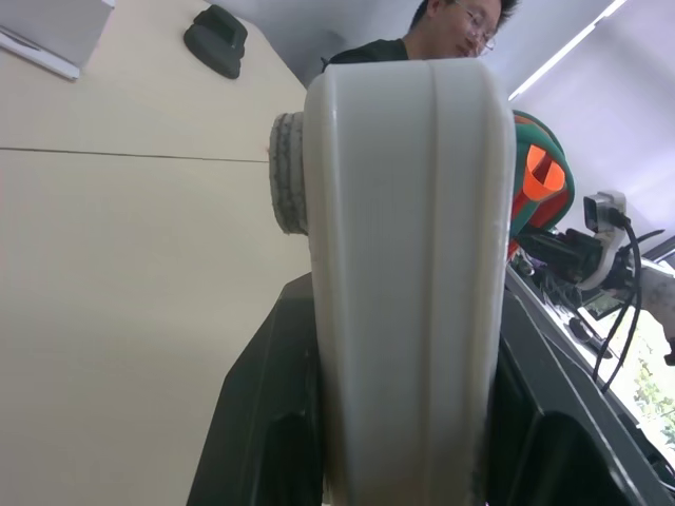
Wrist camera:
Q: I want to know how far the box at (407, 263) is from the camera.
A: 5.6 cm.
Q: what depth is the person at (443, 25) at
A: 92.8 cm.
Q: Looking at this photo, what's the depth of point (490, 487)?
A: 6.1 cm.
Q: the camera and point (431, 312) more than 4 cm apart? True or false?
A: True.
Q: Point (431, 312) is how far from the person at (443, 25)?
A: 104.3 cm.
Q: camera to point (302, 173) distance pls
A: 6.1 cm.
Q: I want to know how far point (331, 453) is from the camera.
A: 6.1 cm.
